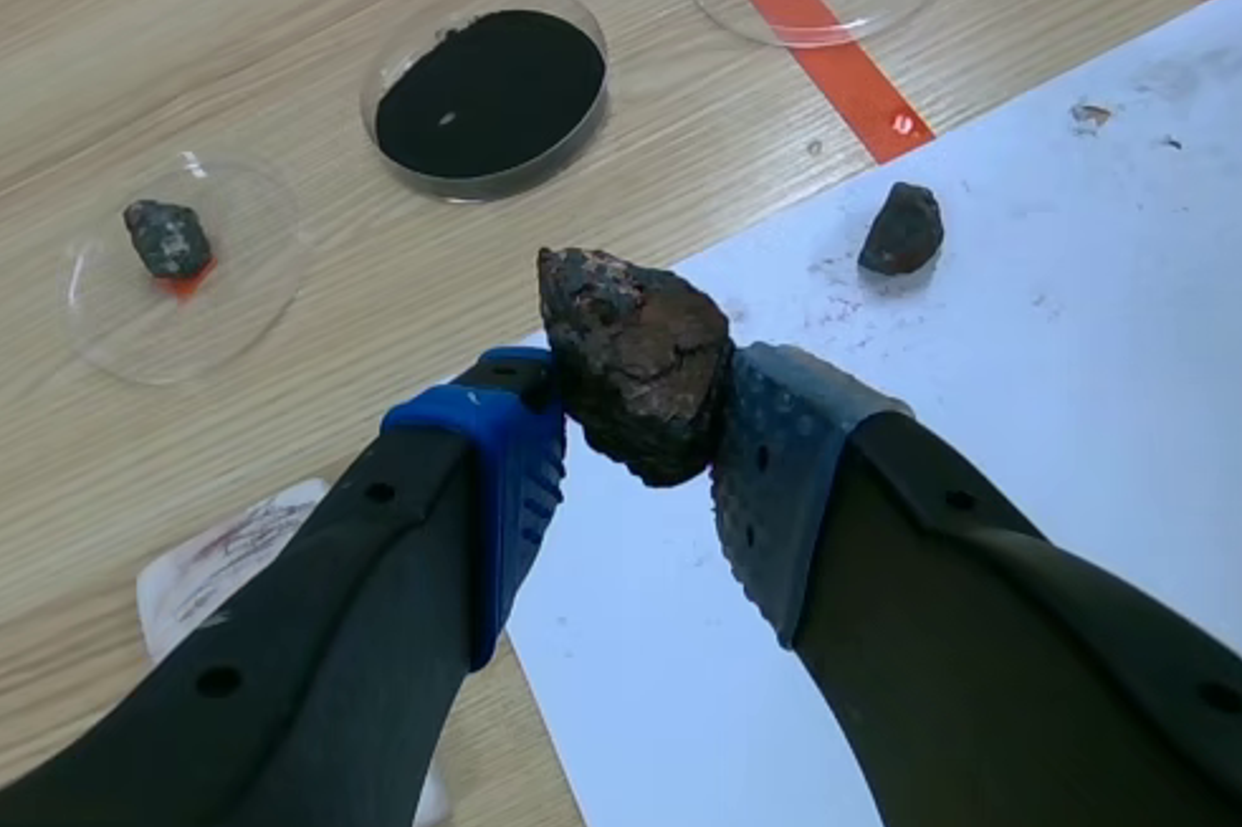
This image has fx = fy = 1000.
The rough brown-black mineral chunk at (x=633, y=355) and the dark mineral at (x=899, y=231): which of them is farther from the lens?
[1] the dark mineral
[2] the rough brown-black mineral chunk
1

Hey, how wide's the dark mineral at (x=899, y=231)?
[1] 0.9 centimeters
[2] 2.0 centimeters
2

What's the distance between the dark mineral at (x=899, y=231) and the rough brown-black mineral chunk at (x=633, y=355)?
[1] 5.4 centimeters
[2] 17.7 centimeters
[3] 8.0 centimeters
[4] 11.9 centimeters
2

